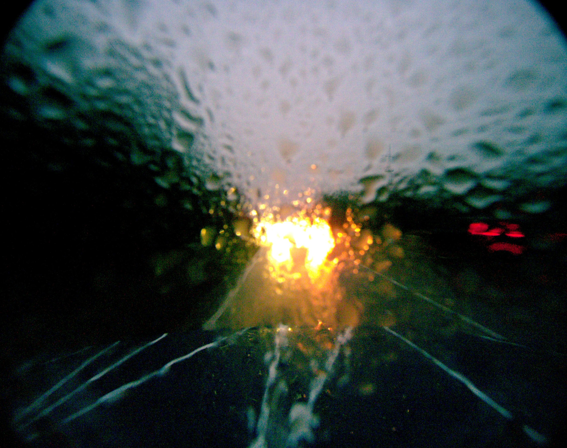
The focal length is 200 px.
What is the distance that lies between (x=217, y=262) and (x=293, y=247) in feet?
17.4

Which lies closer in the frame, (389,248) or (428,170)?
(389,248)

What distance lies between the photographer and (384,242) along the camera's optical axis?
13.8 metres

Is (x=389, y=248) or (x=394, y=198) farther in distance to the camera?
(x=394, y=198)

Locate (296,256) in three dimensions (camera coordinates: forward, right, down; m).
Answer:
(9.63, 0.56, 1.44)

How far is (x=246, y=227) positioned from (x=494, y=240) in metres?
31.4

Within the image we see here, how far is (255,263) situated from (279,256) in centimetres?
126

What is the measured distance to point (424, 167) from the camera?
5525 cm

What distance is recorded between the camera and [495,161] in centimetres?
2868

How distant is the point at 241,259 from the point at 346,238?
454 inches

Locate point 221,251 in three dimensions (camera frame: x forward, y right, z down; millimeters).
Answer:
(13264, -4206, 1697)

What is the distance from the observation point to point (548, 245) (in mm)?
5407

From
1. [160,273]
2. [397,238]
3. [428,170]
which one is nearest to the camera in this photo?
[160,273]

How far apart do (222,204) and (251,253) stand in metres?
15.1

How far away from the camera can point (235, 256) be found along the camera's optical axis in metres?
10.7

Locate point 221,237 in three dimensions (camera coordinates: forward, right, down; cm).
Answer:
(2186, -693, 120)

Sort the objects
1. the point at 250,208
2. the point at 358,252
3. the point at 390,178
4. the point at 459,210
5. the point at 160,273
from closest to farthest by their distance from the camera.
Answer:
1. the point at 160,273
2. the point at 358,252
3. the point at 459,210
4. the point at 390,178
5. the point at 250,208

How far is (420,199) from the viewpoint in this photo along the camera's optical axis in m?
27.4

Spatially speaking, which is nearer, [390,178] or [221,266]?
[221,266]

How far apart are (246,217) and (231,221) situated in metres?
11.0

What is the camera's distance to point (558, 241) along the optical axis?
5.31m

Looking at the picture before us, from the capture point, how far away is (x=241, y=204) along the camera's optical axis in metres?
34.9

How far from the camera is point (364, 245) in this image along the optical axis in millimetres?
12517
